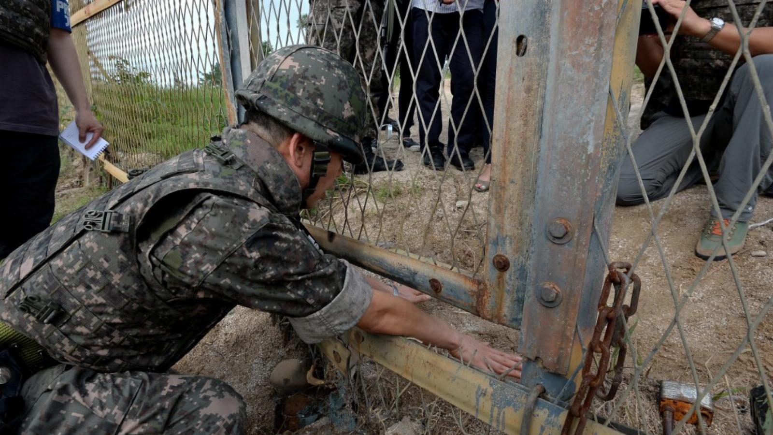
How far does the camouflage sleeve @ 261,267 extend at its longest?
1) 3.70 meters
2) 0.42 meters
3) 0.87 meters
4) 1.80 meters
2
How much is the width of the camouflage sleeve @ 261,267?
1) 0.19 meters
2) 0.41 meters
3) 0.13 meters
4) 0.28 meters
1
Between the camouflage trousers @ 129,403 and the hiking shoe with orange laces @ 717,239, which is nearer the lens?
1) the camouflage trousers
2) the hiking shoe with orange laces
1
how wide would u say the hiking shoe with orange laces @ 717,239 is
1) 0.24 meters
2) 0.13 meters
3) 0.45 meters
2
